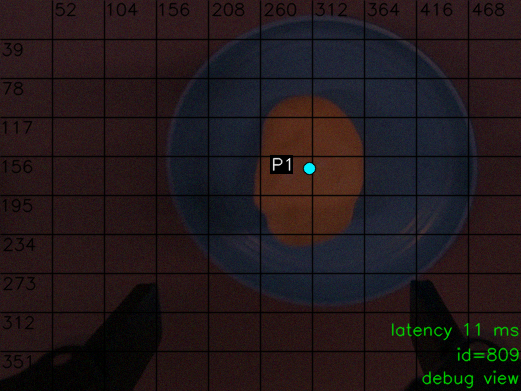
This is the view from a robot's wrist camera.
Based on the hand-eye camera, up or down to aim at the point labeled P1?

Up.

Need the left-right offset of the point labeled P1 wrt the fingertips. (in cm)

1 cm right.

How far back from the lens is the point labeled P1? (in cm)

24 cm.

